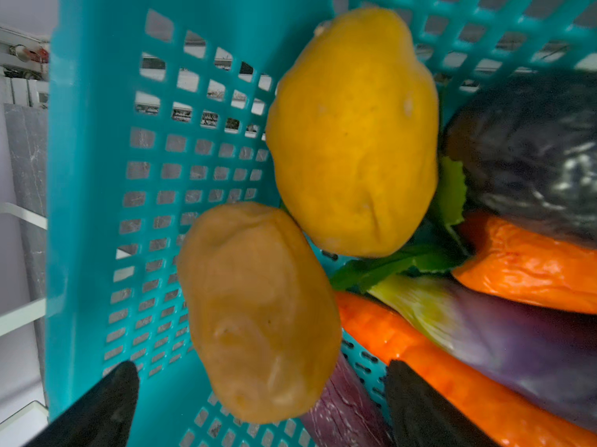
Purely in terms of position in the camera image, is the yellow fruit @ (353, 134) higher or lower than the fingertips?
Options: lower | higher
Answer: higher
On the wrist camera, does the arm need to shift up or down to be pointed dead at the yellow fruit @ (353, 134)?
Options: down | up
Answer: up
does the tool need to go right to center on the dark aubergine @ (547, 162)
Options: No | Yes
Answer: Yes
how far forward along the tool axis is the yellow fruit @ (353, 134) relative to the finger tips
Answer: 0.020 m
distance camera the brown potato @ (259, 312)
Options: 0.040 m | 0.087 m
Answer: 0.087 m
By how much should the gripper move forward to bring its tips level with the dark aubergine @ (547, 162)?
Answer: 0.007 m
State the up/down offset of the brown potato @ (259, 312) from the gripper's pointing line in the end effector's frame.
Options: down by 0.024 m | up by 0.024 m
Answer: up by 0.024 m
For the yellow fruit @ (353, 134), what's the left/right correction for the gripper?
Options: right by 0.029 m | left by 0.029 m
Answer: right by 0.029 m
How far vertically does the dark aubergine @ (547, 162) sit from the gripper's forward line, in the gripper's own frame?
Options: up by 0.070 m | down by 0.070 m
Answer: up by 0.070 m
